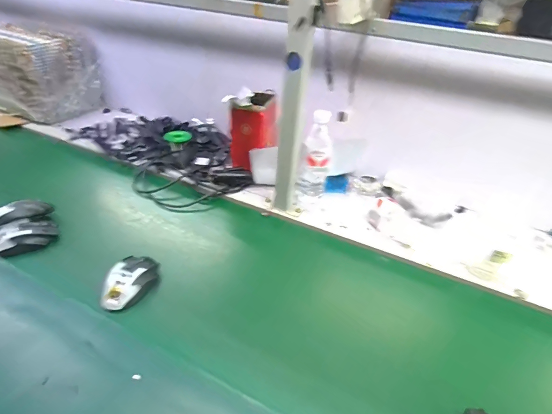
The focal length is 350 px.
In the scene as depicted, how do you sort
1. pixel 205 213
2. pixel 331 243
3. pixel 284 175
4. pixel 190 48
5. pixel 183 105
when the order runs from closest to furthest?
1. pixel 284 175
2. pixel 205 213
3. pixel 331 243
4. pixel 190 48
5. pixel 183 105

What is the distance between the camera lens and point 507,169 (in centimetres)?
91.5

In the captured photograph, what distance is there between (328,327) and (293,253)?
244mm

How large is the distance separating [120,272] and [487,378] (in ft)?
2.781

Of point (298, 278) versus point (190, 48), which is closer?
point (298, 278)

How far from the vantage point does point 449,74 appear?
0.887 metres

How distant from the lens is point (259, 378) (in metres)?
1.036

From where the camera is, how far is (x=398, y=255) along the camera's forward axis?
75.3 centimetres

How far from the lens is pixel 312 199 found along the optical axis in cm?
90.5

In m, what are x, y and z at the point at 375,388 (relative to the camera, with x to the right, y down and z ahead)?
(0.273, 0.497, 0.961)

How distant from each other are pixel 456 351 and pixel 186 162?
2.864 ft

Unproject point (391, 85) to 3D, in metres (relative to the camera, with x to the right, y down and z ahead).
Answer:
(0.305, -0.324, 0.928)

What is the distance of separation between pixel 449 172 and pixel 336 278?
17.38 inches

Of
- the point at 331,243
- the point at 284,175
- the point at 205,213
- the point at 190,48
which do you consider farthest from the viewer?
the point at 190,48

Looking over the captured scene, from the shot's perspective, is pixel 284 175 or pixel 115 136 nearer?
pixel 284 175

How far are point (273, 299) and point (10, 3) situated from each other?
1.178 m

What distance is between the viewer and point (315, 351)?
1.028m

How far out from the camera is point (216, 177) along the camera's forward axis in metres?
0.866

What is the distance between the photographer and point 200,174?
0.914 m

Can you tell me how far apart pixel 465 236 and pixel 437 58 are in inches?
17.53

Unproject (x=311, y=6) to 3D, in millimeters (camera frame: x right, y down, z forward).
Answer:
(59, -334, 583)

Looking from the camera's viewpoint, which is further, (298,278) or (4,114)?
(4,114)

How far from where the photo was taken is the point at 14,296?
22.53 inches
